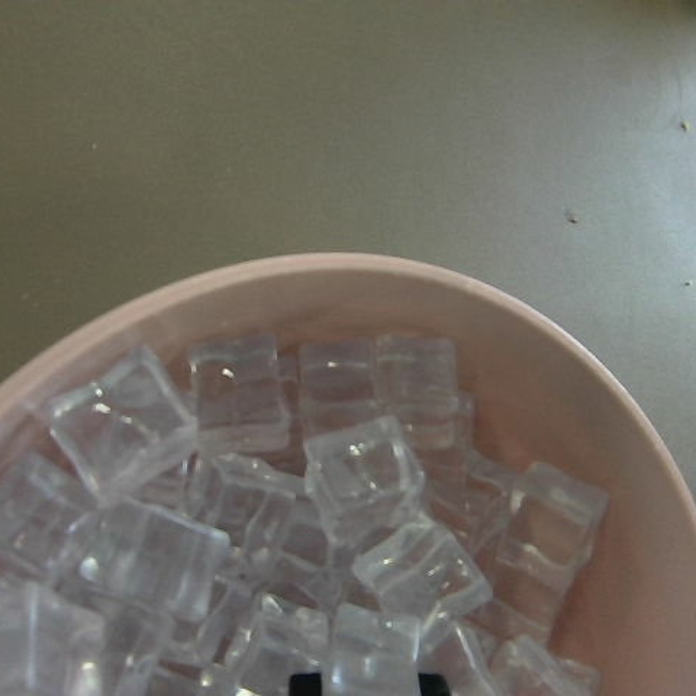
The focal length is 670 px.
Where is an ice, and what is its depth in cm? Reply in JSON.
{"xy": [122, 427], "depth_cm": 13.9}
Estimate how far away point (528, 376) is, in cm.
17.2
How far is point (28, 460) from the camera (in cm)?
13.9
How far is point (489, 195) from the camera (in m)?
0.284
